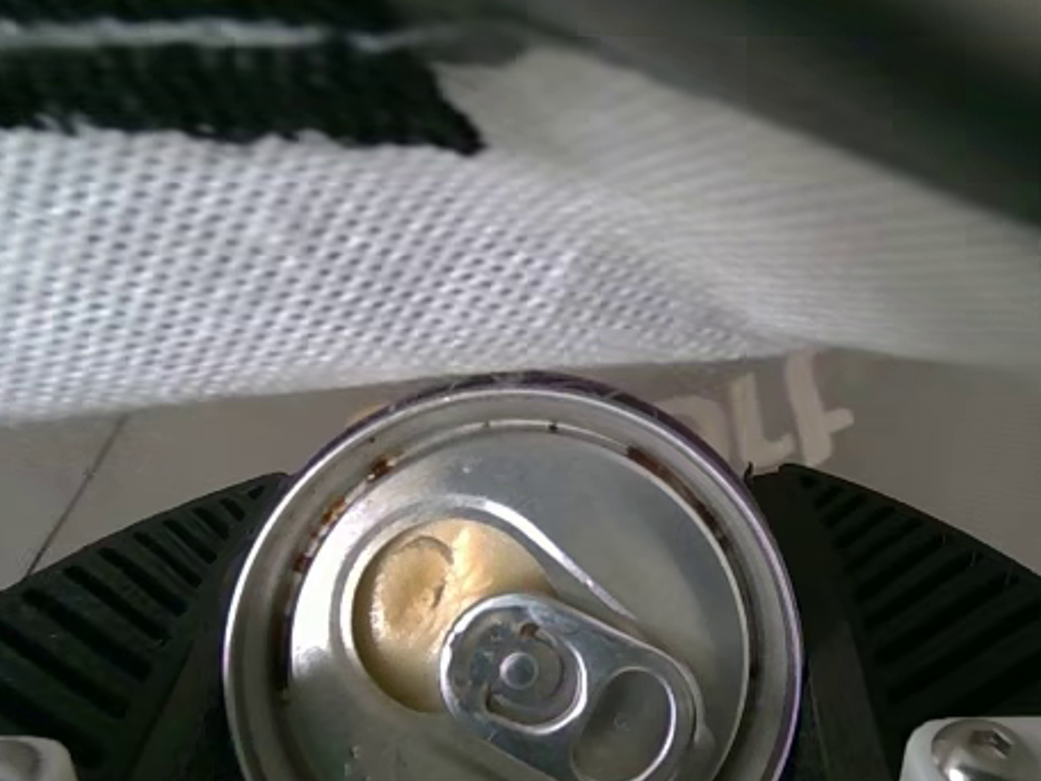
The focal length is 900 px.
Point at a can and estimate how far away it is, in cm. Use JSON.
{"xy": [512, 638], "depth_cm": 8.4}
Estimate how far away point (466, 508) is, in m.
0.088
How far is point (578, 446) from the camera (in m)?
0.090
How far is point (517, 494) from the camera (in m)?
0.088
